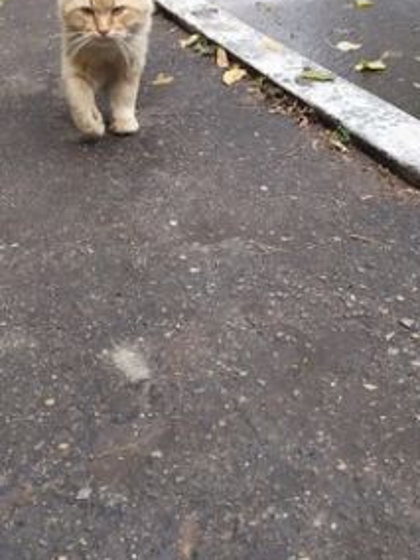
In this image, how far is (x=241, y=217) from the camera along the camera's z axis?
3.28m

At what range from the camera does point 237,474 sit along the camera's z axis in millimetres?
2157

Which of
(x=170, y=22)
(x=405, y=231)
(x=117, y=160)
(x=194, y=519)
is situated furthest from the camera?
(x=170, y=22)

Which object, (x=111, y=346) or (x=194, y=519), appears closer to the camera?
(x=194, y=519)

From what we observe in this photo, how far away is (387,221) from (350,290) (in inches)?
18.8

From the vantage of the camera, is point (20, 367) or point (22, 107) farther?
point (22, 107)

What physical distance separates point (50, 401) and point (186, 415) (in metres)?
0.36

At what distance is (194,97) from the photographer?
173 inches

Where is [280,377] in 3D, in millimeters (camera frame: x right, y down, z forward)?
(188, 256, 2464)

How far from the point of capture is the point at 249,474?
2.15 m

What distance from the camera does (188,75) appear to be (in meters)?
4.68

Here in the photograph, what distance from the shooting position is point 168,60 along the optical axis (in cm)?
493

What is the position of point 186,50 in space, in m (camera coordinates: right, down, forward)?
(-0.13, -1.30, 5.08)

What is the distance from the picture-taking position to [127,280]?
9.57 feet

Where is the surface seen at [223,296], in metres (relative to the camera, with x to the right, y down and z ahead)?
(0.04, 0.05, 2.82)

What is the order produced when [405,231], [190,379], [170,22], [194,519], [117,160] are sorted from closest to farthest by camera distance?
1. [194,519]
2. [190,379]
3. [405,231]
4. [117,160]
5. [170,22]

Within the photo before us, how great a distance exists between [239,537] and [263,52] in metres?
3.29

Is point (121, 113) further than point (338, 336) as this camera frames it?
Yes

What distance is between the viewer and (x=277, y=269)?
2949 millimetres

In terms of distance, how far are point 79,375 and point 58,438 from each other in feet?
0.83

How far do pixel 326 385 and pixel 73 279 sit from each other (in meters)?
0.94

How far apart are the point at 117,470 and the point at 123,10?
201 cm

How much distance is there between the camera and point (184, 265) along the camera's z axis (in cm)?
299
